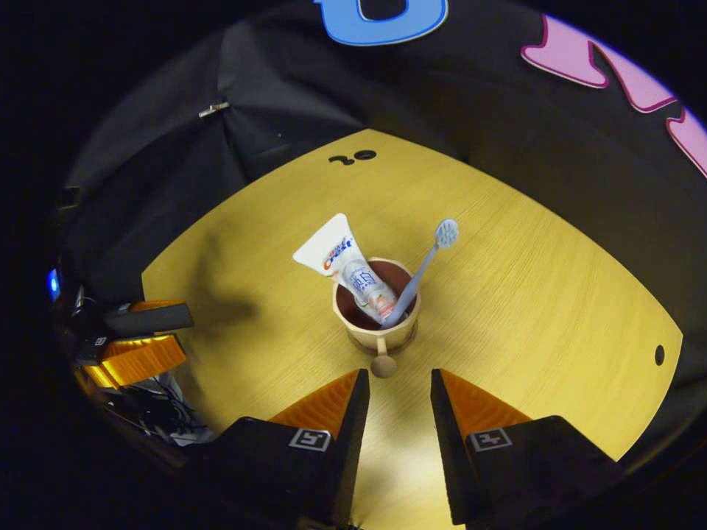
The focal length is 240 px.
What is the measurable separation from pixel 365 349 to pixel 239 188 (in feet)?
3.014

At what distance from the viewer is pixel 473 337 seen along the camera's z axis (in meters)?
0.250

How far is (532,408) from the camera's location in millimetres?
171

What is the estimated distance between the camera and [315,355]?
0.918ft

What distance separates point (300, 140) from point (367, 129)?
258 millimetres

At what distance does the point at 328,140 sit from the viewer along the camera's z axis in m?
0.689

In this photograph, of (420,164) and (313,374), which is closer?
(313,374)

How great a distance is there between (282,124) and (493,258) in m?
0.791

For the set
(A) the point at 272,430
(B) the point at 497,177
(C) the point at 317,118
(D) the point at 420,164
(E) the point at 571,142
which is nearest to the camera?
(A) the point at 272,430

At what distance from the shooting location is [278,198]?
0.497 metres

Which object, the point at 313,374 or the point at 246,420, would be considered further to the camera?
the point at 313,374

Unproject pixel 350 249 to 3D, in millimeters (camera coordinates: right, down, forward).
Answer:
(-3, -14, 182)

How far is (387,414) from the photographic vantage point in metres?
0.219

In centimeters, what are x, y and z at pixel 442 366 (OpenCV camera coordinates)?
(10.0, 13.5, 23.9)

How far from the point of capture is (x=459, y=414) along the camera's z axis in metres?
0.079

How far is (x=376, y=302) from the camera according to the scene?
0.200 metres

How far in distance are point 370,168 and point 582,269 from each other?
0.484 m

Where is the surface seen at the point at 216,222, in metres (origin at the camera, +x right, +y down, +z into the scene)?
(-0.344, -0.117, 0.509)

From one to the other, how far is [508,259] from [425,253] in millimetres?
130

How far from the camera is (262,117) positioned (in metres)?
0.625

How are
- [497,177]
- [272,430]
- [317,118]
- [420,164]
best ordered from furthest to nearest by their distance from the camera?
1. [317,118]
2. [420,164]
3. [497,177]
4. [272,430]

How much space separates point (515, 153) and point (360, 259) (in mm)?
368

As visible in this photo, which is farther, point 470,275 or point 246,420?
point 470,275
